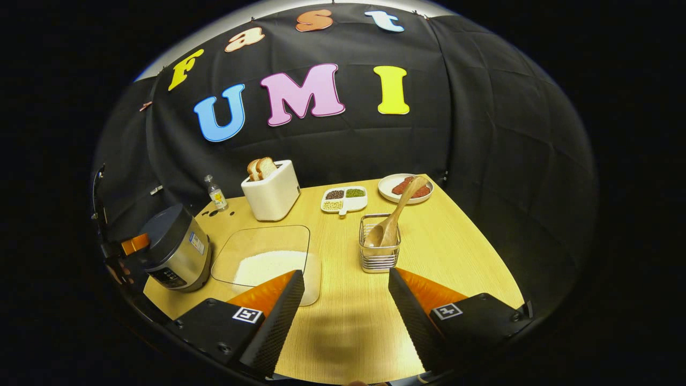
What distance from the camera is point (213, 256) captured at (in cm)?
39.8

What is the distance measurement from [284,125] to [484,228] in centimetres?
119.1

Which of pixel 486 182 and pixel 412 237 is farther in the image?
pixel 486 182

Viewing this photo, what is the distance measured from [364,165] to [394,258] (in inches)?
24.41

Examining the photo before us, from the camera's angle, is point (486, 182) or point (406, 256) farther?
point (486, 182)

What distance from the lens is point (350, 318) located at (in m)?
0.229

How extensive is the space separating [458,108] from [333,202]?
89.0 cm

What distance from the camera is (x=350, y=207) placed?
540 mm

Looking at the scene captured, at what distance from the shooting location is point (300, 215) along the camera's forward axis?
0.564 metres

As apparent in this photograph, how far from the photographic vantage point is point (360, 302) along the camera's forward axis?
0.259 meters

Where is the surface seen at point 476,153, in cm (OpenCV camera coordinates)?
(69.4, -26.4, 68.5)

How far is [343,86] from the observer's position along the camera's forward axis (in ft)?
2.066

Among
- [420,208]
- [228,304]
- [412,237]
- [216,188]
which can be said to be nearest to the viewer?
[228,304]

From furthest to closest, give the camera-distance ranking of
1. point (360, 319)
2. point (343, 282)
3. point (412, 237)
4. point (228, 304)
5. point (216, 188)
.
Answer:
point (216, 188) > point (412, 237) > point (343, 282) > point (360, 319) > point (228, 304)

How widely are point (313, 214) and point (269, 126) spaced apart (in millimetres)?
508

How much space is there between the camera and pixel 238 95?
0.559 metres

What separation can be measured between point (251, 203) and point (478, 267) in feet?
2.177

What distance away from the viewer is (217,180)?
75.2 cm

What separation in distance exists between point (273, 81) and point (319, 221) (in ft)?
2.383

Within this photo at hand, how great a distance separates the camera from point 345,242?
1.371 ft

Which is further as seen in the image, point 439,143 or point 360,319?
point 439,143

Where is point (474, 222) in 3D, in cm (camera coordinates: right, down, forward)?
(75.2, 16.3, 78.5)

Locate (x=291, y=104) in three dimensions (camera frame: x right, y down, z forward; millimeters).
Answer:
(-232, -470, 644)
